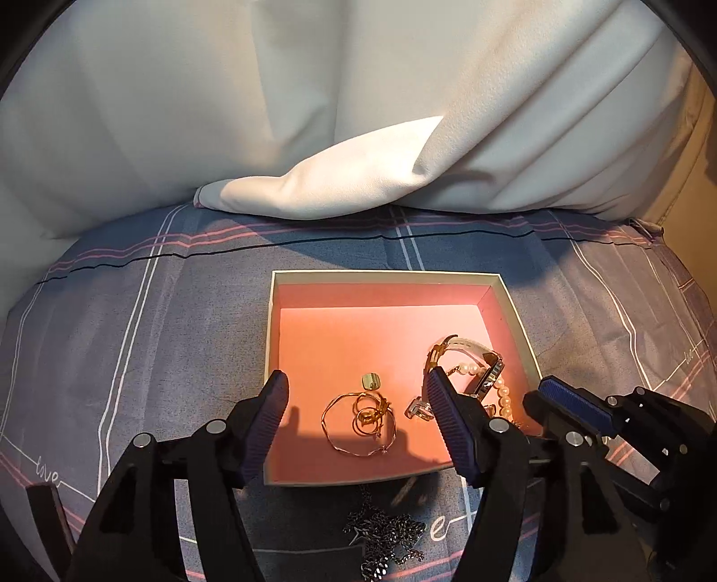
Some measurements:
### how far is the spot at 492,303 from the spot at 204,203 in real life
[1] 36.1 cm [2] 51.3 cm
[1]

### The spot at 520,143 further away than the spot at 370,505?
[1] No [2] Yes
[2]

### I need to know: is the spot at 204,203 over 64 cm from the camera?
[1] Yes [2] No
[2]

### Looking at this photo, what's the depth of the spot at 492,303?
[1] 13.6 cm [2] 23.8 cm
[2]

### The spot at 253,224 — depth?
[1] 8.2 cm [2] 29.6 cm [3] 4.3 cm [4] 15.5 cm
[2]

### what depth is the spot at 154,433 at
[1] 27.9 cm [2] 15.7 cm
[2]

